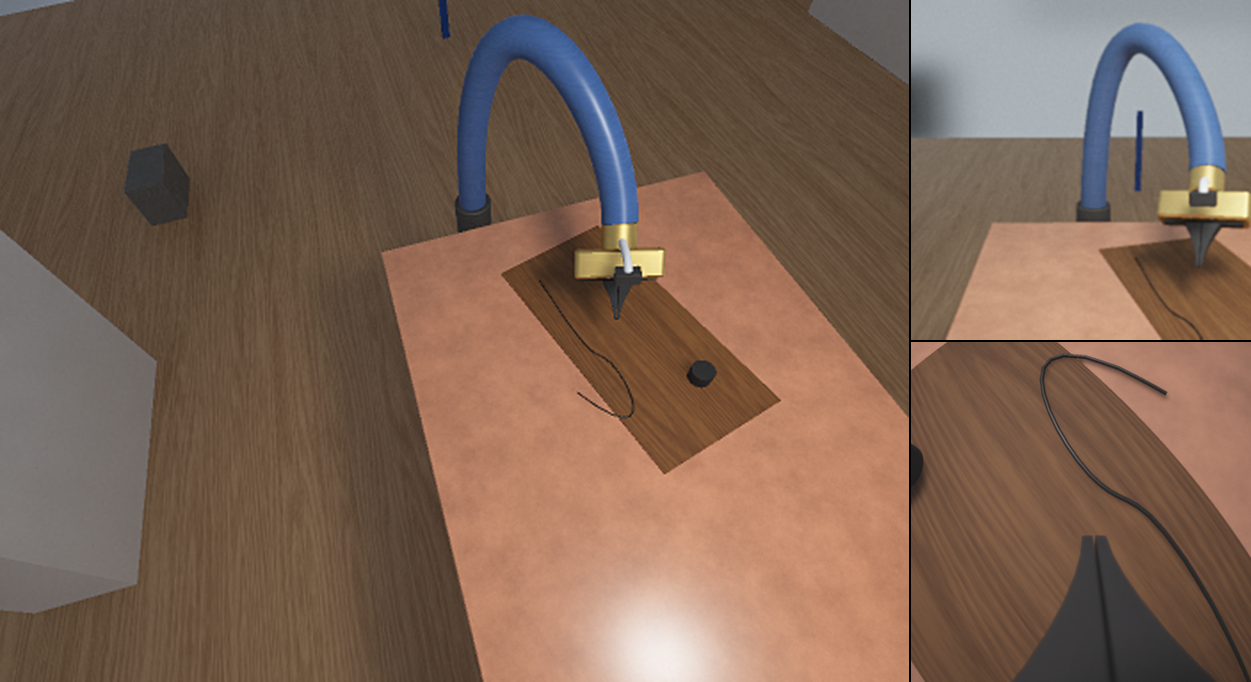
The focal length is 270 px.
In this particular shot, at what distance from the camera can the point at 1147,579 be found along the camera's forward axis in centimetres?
17.4

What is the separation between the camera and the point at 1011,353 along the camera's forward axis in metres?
0.214

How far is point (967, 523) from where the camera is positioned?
0.187 m

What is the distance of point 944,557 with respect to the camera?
0.183 meters

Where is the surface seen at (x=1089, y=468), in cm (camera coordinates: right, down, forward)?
(0.6, -3.1, 19.0)

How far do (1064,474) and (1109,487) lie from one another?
0.109ft

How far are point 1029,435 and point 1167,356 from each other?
0.145 m

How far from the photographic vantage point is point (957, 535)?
0.610 ft

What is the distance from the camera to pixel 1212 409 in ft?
0.643

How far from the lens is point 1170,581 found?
0.173 m

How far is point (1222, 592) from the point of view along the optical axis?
0.555 ft

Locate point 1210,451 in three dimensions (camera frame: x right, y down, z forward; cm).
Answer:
(10.1, -4.7, 19.0)

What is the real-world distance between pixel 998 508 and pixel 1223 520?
164 mm

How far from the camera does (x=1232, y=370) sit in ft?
0.665

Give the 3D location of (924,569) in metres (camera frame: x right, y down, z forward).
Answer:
(-0.122, 0.046, 0.182)
